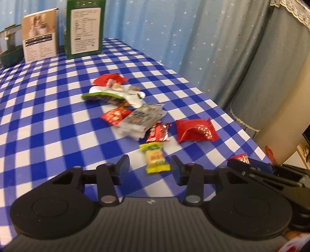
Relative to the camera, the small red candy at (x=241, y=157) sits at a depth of 164 millimetres.
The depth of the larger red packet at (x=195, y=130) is 212 millimetres.
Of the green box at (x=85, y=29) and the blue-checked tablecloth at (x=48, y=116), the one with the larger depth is the green box.
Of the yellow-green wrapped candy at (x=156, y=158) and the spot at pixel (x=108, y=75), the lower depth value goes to the yellow-green wrapped candy at (x=156, y=158).
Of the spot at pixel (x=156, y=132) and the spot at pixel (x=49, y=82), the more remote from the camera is the spot at pixel (x=49, y=82).
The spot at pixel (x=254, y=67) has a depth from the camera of 812 millimetres.
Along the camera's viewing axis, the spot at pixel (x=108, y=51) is 463 millimetres out.
